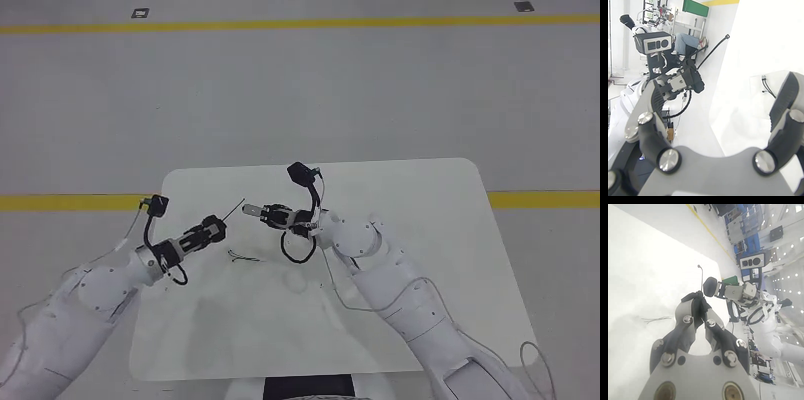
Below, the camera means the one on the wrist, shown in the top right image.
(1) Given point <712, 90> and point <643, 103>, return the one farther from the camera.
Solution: point <712, 90>
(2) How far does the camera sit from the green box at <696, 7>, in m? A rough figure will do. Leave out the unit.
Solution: 2.2
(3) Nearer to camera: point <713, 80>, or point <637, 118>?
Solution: point <637, 118>
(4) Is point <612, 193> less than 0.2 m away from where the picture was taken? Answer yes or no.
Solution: Yes.
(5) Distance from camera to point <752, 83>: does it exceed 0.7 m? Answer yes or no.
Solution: No.
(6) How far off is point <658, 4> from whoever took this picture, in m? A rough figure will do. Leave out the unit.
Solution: 5.3
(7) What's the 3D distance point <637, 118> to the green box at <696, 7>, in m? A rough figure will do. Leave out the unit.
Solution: 2.7
